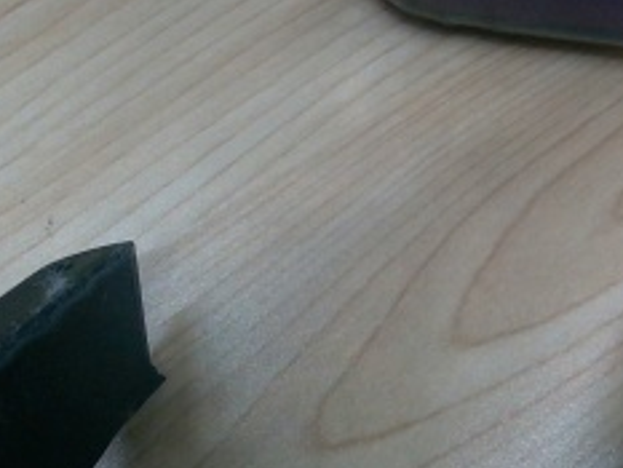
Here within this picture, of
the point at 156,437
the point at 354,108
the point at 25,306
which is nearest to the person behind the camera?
the point at 25,306

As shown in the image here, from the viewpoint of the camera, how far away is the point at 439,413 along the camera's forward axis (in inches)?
3.64

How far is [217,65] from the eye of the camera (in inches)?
5.06

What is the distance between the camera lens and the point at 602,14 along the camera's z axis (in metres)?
0.114

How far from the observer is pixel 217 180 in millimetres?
116

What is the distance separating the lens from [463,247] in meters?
0.105

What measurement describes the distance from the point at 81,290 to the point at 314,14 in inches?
3.36

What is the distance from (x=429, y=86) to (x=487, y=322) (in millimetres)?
52

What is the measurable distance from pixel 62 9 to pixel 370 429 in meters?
0.116

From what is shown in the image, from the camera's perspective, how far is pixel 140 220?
0.114 meters

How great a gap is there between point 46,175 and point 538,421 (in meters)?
0.102

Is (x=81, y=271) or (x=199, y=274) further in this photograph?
(x=199, y=274)

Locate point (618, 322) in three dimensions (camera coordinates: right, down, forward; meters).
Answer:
(0.054, 0.015, 0.096)

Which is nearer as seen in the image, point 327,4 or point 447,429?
point 447,429

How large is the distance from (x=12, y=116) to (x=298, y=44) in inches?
2.41

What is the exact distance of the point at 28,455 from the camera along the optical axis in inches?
2.61

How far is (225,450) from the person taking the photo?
0.094 m

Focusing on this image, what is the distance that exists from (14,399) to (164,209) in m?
0.054

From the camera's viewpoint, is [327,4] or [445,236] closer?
[445,236]

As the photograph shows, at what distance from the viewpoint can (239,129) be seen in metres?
0.121

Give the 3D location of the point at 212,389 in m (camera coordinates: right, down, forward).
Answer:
(-0.016, 0.026, 0.098)

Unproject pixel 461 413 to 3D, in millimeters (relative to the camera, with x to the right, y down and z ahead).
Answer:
(25, 29, 92)

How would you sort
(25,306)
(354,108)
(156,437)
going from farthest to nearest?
(354,108), (156,437), (25,306)
